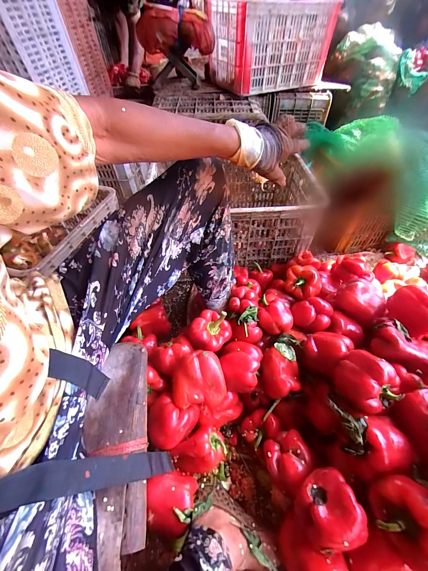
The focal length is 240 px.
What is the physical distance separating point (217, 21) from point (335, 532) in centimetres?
155.1

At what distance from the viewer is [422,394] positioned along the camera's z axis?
1.296 ft

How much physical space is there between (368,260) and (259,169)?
0.747 metres

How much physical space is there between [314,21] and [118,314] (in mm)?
1438

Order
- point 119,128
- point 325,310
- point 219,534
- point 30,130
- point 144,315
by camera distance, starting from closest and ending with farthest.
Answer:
point 30,130, point 119,128, point 219,534, point 325,310, point 144,315

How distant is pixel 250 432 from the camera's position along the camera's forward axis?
526mm

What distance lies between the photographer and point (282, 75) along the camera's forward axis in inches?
41.16

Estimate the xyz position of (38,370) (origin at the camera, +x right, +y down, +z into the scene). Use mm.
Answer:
(-168, 81, 235)

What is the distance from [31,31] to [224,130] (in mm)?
906

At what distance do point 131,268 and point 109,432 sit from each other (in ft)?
0.829

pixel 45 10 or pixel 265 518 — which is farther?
pixel 45 10

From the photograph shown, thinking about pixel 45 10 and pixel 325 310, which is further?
pixel 45 10

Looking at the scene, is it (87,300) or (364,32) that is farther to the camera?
(364,32)

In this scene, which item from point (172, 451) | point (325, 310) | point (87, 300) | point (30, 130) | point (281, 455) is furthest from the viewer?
point (325, 310)

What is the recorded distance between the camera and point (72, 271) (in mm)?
376

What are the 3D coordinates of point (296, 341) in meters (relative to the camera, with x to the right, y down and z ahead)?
(0.192, 0.129, 0.556)

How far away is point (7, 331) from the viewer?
0.647 ft

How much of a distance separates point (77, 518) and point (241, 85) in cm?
140.4

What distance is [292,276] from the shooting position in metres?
0.636

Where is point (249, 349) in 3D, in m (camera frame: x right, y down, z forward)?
(0.081, 0.141, 0.538)

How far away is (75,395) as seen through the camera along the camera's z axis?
0.311 m

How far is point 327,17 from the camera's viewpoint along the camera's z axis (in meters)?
0.953

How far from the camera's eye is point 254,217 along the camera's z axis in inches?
25.42
